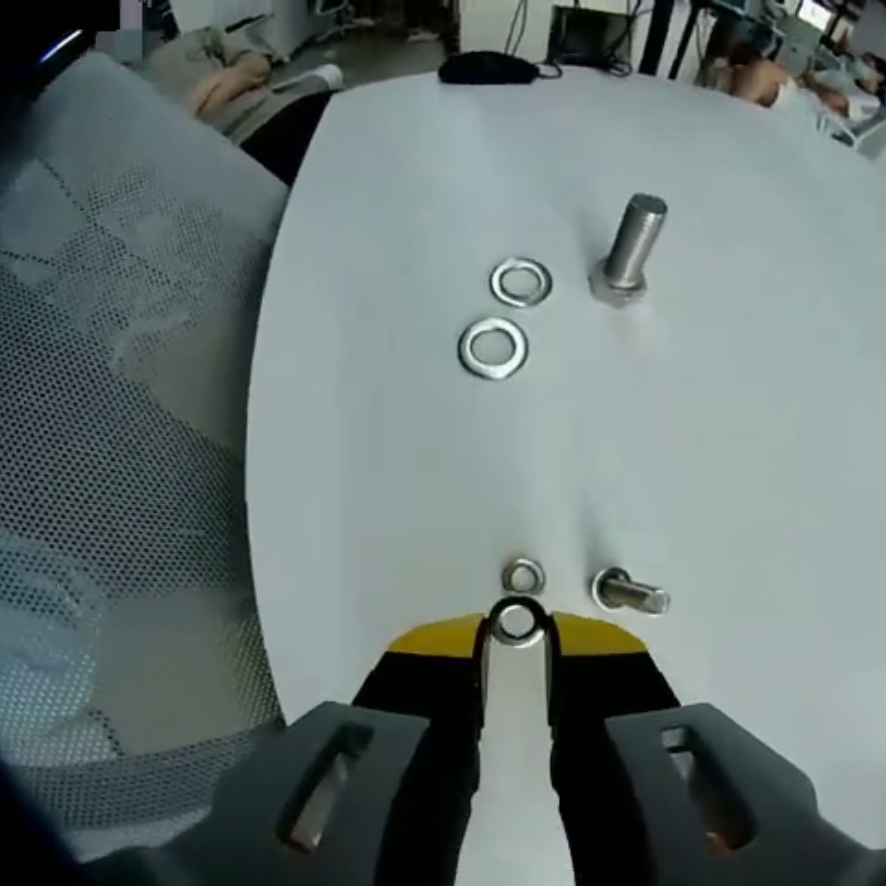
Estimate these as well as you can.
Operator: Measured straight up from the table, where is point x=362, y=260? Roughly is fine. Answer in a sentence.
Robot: Its height is 0 cm.
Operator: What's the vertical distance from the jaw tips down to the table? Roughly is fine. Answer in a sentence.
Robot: The tips are 5 cm up.
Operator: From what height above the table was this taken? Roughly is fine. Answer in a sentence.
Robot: It's 18 cm up.
